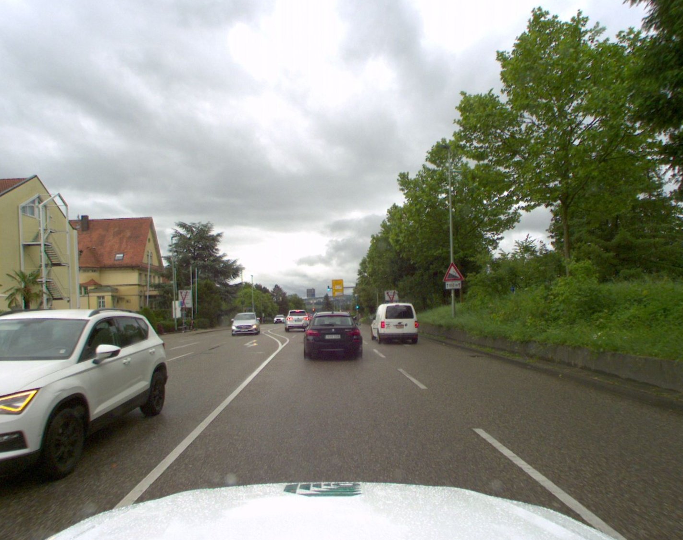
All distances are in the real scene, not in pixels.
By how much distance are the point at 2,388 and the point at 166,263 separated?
6142 centimetres

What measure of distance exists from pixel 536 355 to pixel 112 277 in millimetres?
64397

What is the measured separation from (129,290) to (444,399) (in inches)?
2577

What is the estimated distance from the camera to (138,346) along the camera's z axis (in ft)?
20.4

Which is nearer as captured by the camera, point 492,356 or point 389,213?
point 492,356

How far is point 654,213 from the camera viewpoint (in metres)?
38.1

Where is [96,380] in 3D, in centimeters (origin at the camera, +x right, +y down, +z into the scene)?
(-267, 118, 482)

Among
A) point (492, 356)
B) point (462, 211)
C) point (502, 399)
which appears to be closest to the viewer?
point (502, 399)

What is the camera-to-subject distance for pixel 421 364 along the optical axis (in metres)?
12.7

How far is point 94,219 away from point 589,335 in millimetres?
74281

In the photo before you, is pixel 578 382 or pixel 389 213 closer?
pixel 578 382

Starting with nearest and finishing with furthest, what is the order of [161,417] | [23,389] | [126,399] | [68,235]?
[23,389] < [126,399] < [161,417] < [68,235]

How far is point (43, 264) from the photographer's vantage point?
38.6 metres

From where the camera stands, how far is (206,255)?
217ft

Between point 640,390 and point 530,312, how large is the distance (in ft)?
21.0

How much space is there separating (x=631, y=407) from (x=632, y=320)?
3699 mm

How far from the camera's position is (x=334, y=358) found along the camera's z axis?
14083 mm

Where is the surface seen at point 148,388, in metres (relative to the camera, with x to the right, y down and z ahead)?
(-2.77, 1.66, 6.38)

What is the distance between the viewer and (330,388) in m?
8.85

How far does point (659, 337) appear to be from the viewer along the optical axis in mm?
8833

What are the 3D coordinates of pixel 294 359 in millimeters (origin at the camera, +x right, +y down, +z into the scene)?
(-1495, 2746, 14075)

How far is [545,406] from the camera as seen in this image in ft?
23.3
